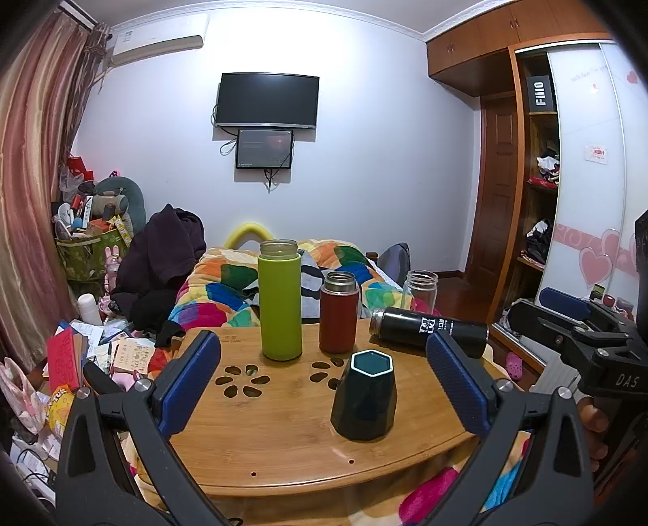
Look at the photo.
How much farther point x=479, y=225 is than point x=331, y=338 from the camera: one thousand eight hundred forty-eight millimetres.
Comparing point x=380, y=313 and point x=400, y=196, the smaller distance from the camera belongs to point x=380, y=313.
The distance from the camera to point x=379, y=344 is four hundred sixteen millimetres.
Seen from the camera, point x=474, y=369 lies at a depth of seventy-four millimetres.
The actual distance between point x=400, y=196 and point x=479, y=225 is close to nine hundred eighty-three millimetres.
